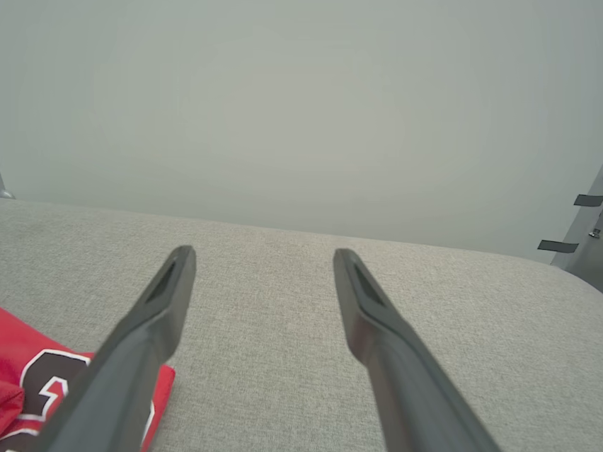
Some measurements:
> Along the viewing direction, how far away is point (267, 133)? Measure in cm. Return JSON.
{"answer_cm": 62.2}
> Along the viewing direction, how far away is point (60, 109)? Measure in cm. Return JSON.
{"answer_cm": 62.9}
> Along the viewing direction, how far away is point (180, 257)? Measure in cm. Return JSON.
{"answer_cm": 9.8}
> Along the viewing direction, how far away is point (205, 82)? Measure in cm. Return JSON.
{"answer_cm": 58.7}
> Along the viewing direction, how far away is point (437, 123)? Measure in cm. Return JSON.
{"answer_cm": 59.5}
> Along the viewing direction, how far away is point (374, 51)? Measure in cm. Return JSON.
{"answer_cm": 55.1}
